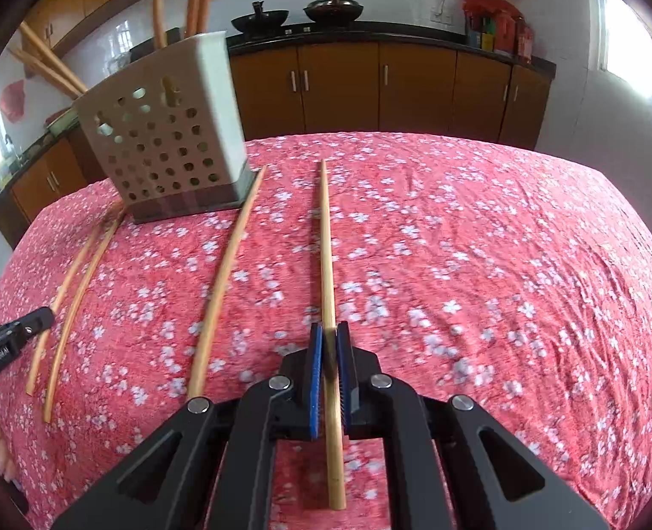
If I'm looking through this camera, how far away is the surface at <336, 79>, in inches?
39.9 in
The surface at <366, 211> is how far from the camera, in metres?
0.194 m
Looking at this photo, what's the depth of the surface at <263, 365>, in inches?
4.8 in
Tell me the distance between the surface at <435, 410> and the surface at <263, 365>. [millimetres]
85 mm
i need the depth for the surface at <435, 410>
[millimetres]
68 mm
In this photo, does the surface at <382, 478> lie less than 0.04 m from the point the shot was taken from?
no
